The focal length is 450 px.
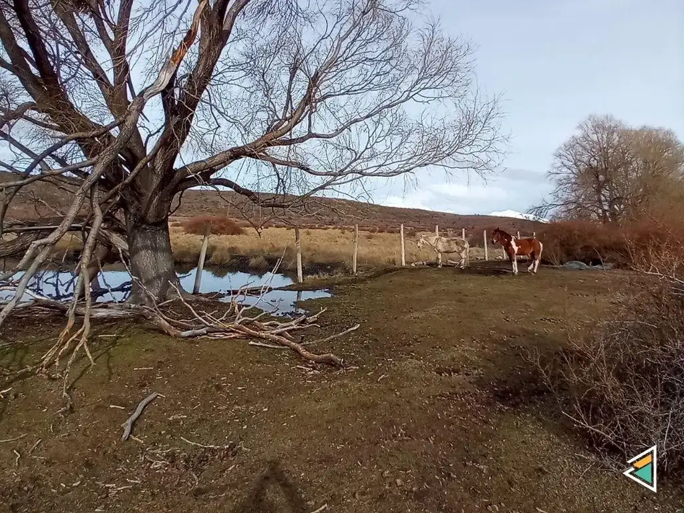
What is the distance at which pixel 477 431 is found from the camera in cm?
386

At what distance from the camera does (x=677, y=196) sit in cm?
2038

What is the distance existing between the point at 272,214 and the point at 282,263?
11727 mm

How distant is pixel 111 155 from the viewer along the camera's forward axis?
16.3ft

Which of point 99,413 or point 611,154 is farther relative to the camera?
point 611,154

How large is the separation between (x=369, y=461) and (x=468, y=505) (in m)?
0.78

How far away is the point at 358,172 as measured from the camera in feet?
24.2

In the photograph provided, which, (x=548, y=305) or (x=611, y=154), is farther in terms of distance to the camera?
(x=611, y=154)

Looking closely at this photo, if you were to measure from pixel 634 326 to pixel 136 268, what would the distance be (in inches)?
261

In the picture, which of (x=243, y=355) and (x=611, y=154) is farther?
(x=611, y=154)

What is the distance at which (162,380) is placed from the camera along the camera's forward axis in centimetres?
469

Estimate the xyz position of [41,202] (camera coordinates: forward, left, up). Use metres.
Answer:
(7.85, 5.23, 0.95)

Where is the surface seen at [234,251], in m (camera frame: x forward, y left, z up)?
(22.91, 5.45, 0.25)

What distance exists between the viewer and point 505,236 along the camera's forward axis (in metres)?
14.9

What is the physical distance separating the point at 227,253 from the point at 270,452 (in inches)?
765

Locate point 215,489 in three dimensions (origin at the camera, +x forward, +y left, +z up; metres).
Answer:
(3.05, 0.86, -1.58)

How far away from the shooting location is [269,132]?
6738 mm

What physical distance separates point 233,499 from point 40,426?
2100 millimetres

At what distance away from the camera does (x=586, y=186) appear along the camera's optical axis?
26203 mm

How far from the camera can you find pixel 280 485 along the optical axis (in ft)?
10.1

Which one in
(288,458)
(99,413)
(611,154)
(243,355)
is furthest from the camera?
(611,154)

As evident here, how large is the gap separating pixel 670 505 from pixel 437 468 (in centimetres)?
147

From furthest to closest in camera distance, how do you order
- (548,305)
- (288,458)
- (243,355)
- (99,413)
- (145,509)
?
(548,305)
(243,355)
(99,413)
(288,458)
(145,509)
